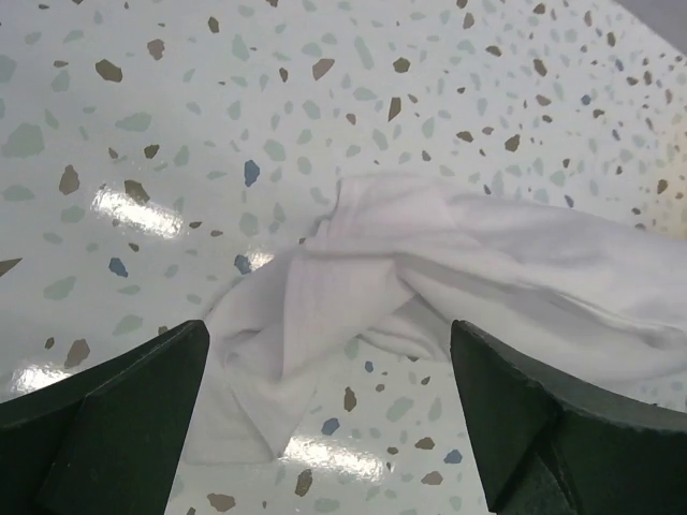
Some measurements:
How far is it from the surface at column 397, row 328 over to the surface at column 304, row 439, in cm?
I get 11.5 cm.

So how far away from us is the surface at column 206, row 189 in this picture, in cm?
That's 31.9 cm.

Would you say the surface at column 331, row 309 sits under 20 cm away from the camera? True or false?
false

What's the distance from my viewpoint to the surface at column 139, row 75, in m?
Roughly 0.311 m from the viewpoint.

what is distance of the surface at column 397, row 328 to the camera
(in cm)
The surface at column 397, row 328 sits about 35.4 cm away.

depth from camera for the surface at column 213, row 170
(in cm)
It's 32.3 cm away.

